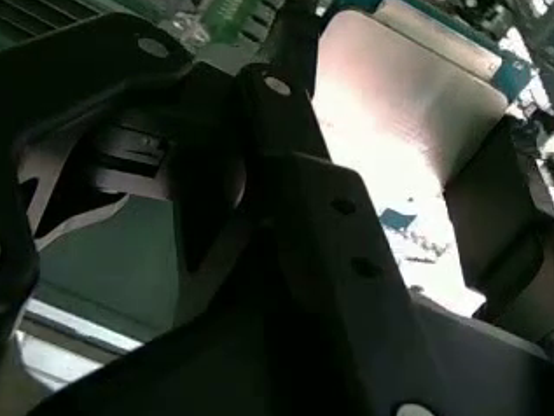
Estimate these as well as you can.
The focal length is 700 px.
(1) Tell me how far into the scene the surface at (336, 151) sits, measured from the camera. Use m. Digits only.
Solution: 0.148
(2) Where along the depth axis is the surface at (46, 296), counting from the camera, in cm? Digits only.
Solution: 28.5
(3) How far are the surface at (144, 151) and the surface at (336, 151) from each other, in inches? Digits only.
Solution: 2.2
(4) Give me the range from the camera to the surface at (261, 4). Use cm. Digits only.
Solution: 34.6
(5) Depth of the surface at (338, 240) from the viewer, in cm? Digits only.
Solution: 8.0
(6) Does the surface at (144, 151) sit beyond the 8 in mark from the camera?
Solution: nope
